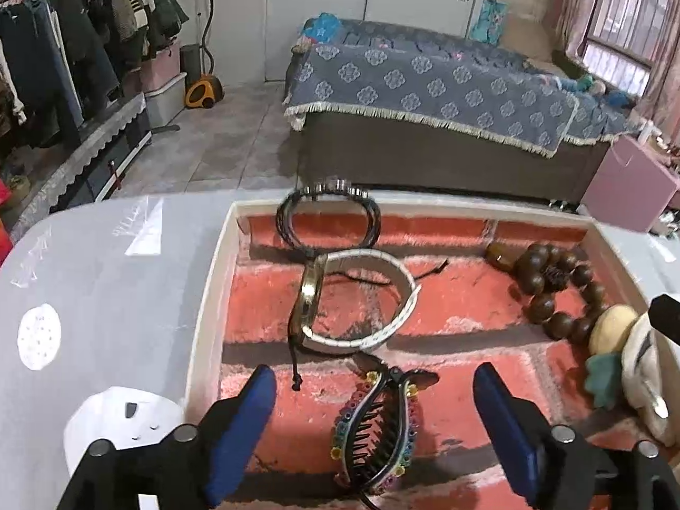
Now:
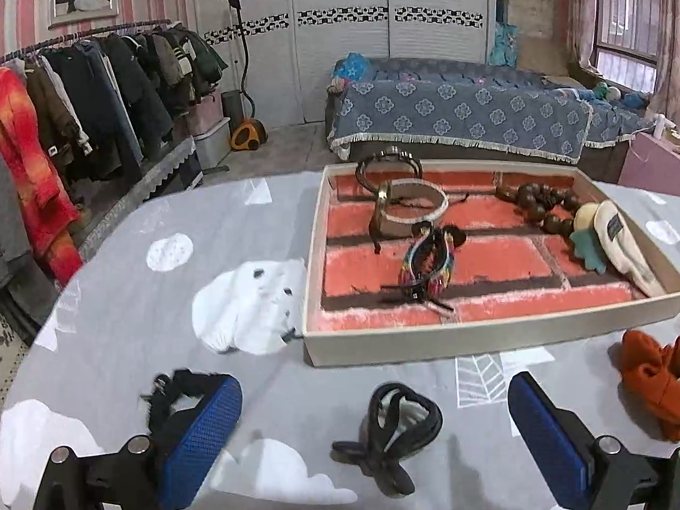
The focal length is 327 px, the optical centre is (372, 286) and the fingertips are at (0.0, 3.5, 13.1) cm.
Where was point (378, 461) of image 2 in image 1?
out of view
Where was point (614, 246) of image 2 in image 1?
[636, 380]
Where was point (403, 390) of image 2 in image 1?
out of view
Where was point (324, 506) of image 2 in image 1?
out of view
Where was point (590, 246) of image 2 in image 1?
[607, 375]
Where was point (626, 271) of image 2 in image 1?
[639, 406]
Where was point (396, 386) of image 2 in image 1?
out of view
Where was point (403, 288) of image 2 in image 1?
[332, 481]
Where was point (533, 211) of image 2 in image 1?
[539, 305]
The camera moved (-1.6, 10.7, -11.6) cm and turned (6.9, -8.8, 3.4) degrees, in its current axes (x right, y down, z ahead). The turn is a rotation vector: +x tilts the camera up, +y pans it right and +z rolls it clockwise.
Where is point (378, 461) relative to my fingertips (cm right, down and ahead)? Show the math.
Same point in image 1: out of view, so can't triangulate
Estimated depth ≈ 13.8 cm
Right of the camera ≈ 0.3 cm
Down from the camera ≈ 8.3 cm
Offset = (right, down, depth) - fingertips = (0.3, 8.3, 13.8) - (0.0, 3.5, 13.1) = (0.3, 4.8, 0.7) cm
Between the fingers? no
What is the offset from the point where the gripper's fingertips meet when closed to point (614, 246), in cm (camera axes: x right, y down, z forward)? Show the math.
Same point in image 1: (636, 380)
Lens distortion: too large to triangulate
Estimated depth ≈ 24.2 cm
Right of the camera ≈ 22.6 cm
Down from the camera ≈ -3.7 cm
Offset = (right, down, depth) - fingertips = (22.6, -3.7, 24.2) - (0.0, 3.5, 13.1) = (22.6, -7.2, 11.1) cm
Between the fingers? no
